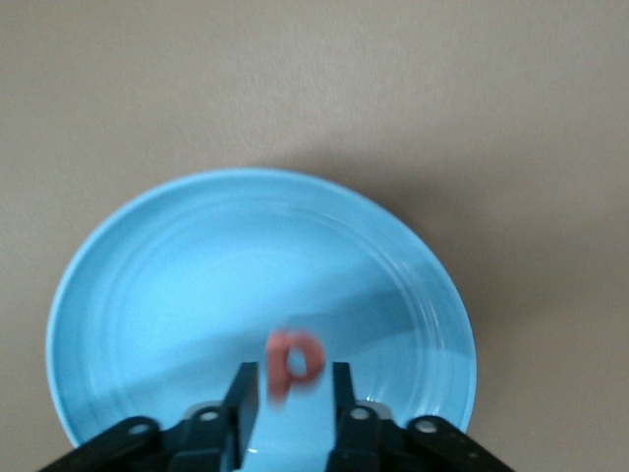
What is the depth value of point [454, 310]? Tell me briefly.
Point [454, 310] sits about 17 centimeters away.

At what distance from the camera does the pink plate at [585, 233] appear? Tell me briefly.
I can't see the pink plate here.

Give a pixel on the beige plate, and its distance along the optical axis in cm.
I can't find the beige plate in this picture.

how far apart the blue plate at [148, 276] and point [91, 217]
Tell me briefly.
Approximately 4 centimeters.

